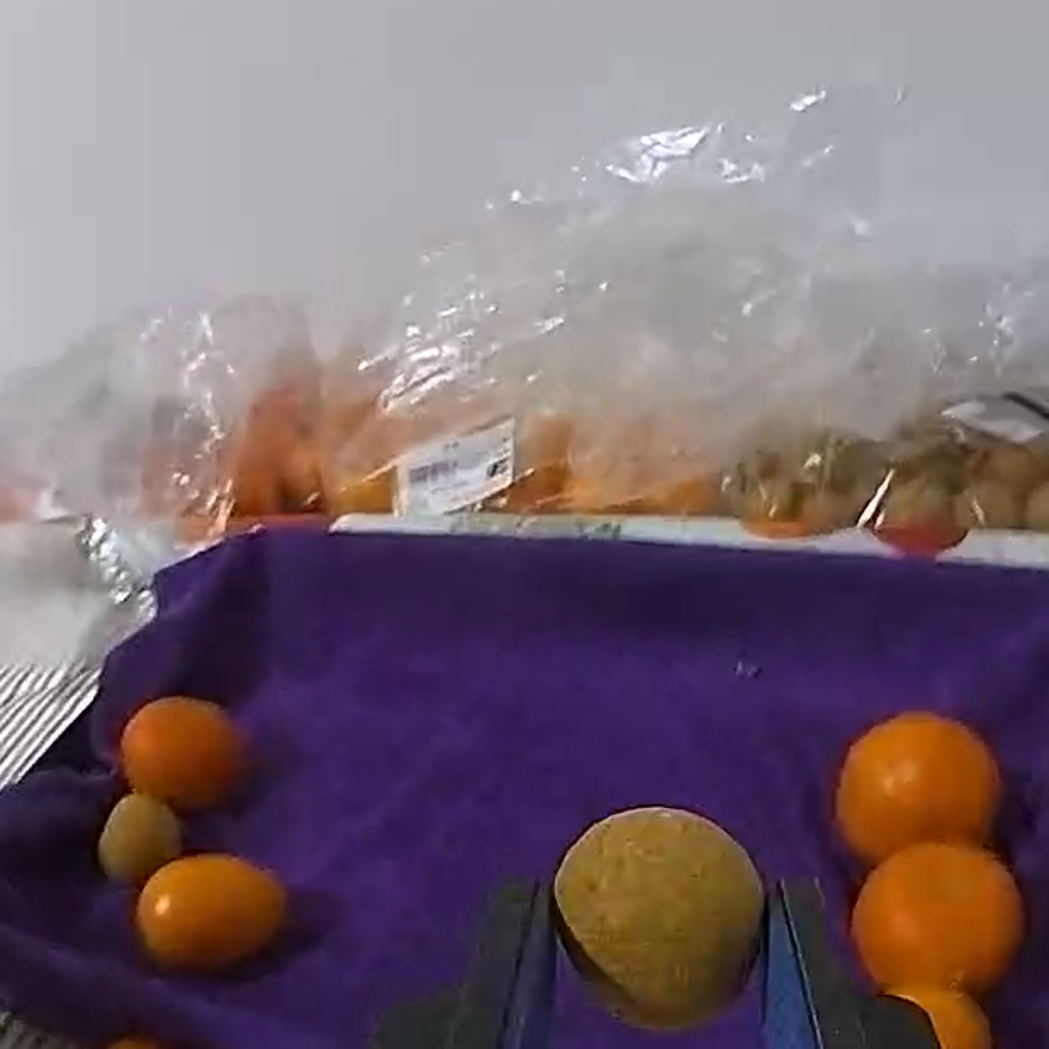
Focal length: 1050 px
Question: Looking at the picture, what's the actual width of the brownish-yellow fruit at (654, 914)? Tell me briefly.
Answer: It measures about 0.9 inches.

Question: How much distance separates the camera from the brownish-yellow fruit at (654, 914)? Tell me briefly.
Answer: Somewhere near 4.3 inches.

